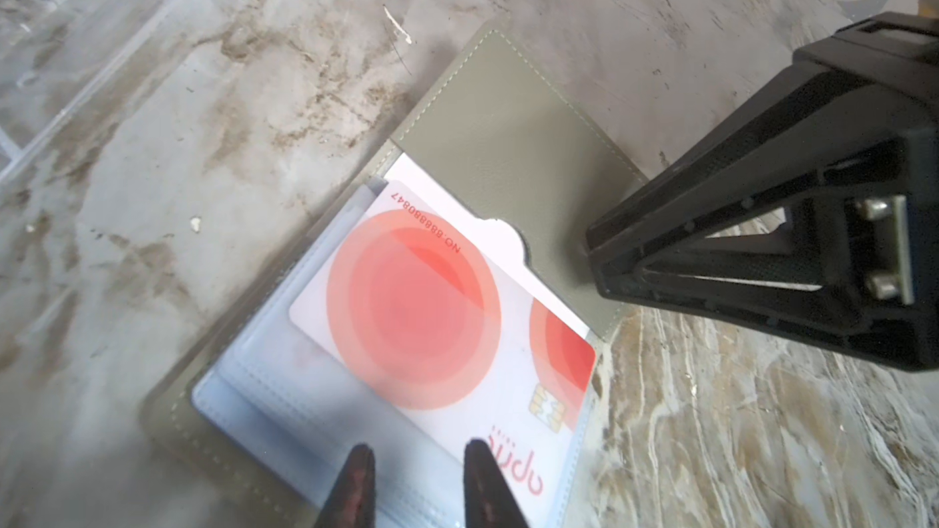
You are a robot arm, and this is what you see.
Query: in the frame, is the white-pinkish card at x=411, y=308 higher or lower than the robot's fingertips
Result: Higher
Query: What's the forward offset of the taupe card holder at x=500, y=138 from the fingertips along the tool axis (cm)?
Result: 9.4 centimetres
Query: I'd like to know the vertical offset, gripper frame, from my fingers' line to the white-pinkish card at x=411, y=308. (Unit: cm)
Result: Up 0.7 centimetres
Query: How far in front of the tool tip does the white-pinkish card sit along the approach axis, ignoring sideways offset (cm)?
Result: 4.1 centimetres
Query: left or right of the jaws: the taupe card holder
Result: Right
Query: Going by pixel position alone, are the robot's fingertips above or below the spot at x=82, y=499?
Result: Above
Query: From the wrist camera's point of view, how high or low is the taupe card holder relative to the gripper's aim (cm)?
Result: Up 3.6 centimetres
